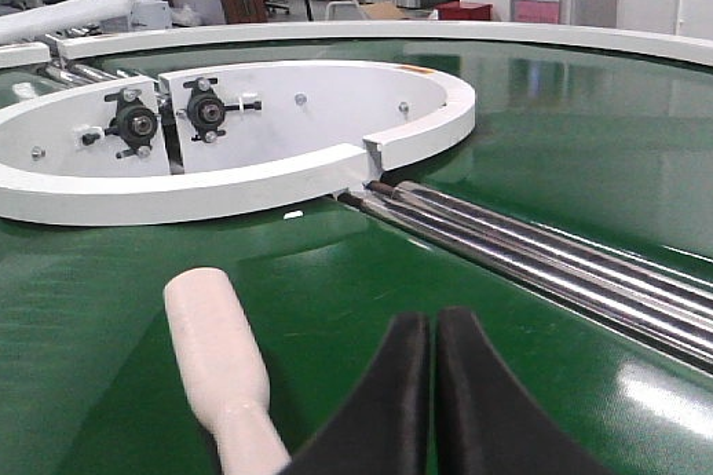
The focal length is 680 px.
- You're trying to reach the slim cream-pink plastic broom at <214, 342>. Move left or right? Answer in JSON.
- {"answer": "left"}
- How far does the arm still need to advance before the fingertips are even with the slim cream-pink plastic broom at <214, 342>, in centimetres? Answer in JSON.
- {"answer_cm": 19.3}
